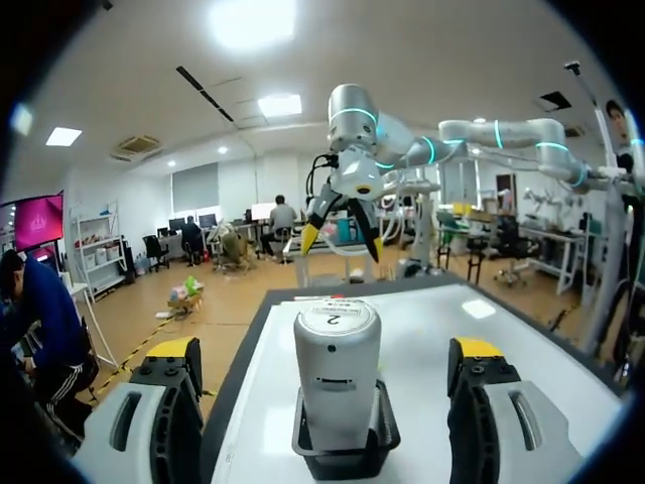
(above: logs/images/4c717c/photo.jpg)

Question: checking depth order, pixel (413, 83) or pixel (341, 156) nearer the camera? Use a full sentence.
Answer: Measured from the camera, the closer of pixel (413, 83) and pixel (341, 156) is pixel (341, 156).

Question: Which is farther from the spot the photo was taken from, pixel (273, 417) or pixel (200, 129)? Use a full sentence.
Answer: Between pixel (273, 417) and pixel (200, 129), the object deeper in the scene is pixel (200, 129).

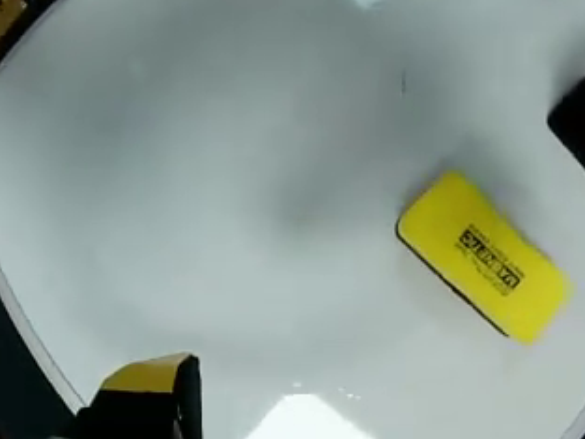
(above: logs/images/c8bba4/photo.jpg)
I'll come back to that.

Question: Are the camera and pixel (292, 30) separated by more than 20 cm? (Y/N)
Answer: Y

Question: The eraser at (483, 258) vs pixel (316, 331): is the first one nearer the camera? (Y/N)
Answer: Y

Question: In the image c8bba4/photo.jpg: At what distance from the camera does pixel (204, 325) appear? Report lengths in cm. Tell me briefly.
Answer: The camera depth at pixel (204, 325) is 24 cm.

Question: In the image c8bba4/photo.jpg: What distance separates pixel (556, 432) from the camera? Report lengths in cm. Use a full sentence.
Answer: From where the picture was taken, pixel (556, 432) is about 20 cm away.

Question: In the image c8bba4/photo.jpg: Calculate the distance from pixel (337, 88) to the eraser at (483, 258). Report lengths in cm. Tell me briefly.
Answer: From pixel (337, 88) to the eraser at (483, 258) it is 15 cm.

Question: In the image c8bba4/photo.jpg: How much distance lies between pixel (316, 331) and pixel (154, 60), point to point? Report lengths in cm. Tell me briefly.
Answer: The straight-line distance between pixel (316, 331) and pixel (154, 60) is 23 cm.

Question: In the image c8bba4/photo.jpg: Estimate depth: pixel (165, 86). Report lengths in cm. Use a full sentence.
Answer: Relative to the camera, pixel (165, 86) sits at a depth of 27 cm.

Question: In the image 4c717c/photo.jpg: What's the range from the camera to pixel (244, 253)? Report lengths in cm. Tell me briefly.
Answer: The depth of pixel (244, 253) is 351 cm.

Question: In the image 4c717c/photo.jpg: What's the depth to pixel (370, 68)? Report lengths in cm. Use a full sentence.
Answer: From where the picture was taken, pixel (370, 68) is about 175 cm away.

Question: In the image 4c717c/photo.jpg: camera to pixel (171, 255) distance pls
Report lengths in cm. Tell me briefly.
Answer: The image puts pixel (171, 255) at a depth of 423 cm.

